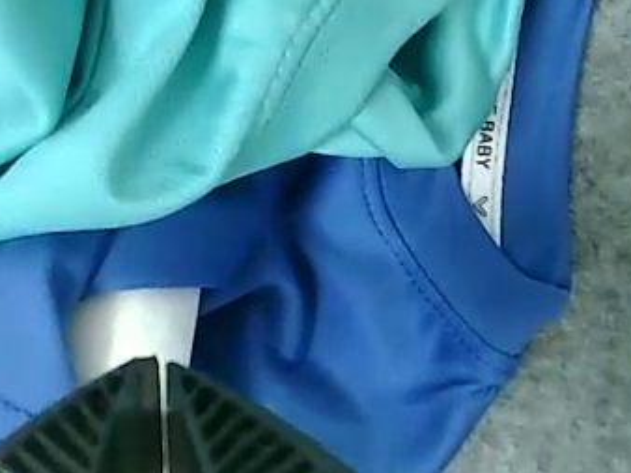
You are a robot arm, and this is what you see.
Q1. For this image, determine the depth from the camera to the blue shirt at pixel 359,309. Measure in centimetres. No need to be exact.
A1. I'd say 23 centimetres.

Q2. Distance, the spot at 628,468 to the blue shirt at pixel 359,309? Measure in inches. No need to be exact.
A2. Around 3 inches, point to point.

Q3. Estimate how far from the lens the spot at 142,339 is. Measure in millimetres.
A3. Looks like 170 millimetres.

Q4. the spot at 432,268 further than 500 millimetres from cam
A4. no

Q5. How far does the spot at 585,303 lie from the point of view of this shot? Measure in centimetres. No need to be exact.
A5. Maybe 23 centimetres.

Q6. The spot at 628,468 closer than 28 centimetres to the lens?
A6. yes

